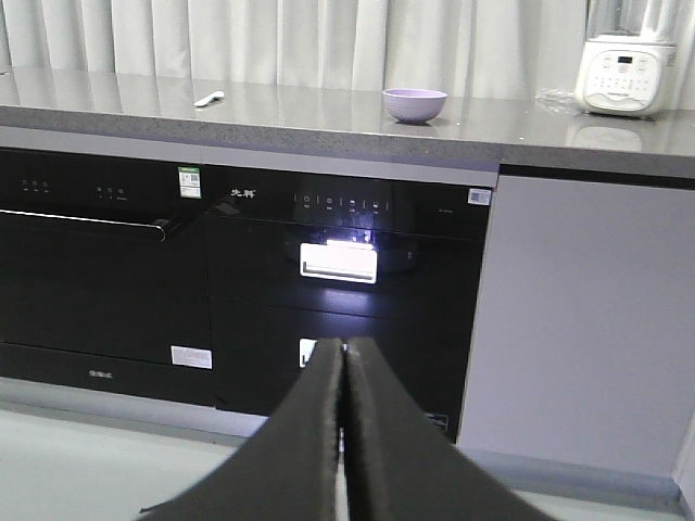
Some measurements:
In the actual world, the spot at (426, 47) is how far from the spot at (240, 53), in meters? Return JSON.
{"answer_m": 0.551}
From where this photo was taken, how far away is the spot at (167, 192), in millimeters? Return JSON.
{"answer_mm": 1129}
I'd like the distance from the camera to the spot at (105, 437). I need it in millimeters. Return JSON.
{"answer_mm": 1389}
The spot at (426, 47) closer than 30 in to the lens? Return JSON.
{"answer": false}
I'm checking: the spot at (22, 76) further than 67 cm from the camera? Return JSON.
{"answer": true}
